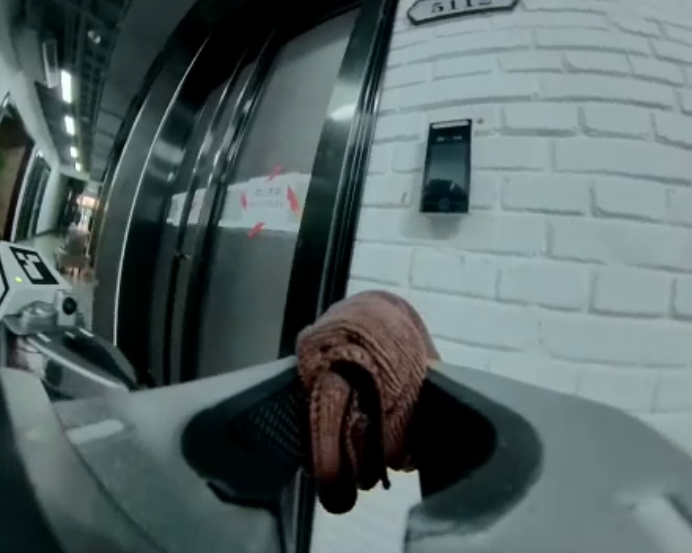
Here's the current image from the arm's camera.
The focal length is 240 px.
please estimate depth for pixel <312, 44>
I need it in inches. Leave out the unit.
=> 33.0
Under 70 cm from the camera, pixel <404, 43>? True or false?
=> true
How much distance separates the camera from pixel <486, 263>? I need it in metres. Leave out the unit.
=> 0.293
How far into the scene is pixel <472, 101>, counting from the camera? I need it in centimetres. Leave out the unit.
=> 29.8
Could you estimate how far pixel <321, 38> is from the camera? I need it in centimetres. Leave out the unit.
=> 80.7
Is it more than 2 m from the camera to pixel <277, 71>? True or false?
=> false
